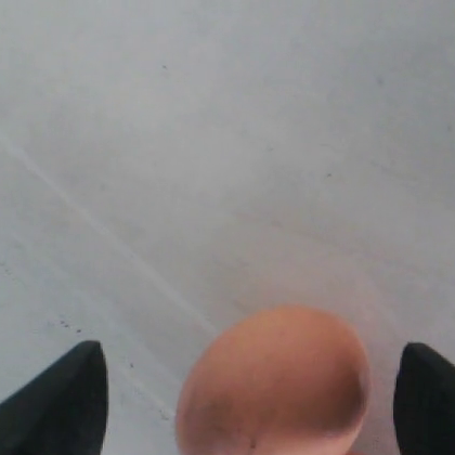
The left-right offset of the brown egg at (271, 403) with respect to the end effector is 0.4 centimeters to the right.
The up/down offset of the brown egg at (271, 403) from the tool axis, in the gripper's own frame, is 0.4 centimeters down.
